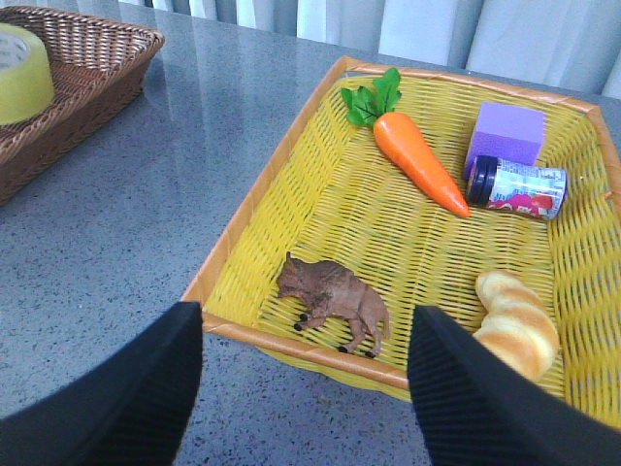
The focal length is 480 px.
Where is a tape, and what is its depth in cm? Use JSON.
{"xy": [26, 86], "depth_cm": 50.3}
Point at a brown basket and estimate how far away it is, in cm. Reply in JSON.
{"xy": [100, 55], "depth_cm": 62.0}
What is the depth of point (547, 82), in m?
0.66
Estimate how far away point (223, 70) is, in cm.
65.4
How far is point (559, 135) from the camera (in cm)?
51.8
